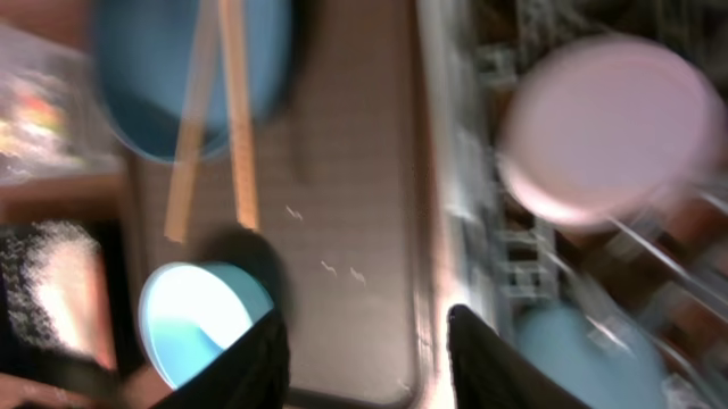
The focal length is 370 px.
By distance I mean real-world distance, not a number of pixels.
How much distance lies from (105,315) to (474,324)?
0.428 metres

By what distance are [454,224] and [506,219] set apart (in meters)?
0.092

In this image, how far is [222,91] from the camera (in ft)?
1.049

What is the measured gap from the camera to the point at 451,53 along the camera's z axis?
15.5 centimetres

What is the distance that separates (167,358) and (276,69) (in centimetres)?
26.9

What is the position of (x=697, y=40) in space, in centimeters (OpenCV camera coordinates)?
(17.3, -8.3, 18.7)

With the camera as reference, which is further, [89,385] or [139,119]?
[89,385]

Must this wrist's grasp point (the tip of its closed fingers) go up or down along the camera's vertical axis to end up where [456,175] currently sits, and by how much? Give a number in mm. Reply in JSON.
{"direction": "up", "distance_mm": 46}

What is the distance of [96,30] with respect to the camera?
1.033ft

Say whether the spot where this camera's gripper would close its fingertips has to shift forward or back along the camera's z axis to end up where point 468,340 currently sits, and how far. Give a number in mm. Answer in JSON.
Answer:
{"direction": "back", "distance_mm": 17}

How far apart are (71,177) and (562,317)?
50.1 cm

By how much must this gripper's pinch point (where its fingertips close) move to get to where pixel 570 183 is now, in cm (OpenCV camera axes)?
(7.8, -4.2, 4.2)

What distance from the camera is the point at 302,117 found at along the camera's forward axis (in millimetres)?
294

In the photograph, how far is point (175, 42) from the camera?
1.095ft

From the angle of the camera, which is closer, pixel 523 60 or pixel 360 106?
pixel 523 60

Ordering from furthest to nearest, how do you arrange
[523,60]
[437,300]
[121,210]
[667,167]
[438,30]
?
[121,210] > [437,300] > [523,60] > [438,30] > [667,167]

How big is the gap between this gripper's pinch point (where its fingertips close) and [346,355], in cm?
22.4

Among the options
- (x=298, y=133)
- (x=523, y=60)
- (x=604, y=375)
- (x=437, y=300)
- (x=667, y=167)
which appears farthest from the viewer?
(x=298, y=133)

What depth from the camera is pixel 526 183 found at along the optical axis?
15.0cm

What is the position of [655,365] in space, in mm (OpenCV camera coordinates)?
(166, 92, 205)

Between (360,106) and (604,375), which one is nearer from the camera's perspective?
(604,375)

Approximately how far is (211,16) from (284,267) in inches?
8.94

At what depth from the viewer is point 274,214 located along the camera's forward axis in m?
0.313

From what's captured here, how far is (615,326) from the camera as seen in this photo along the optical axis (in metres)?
0.206

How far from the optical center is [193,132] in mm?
328

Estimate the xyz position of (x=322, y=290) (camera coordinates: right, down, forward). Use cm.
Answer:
(-3.1, 7.2, 30.2)

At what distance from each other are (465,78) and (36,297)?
57.2 centimetres
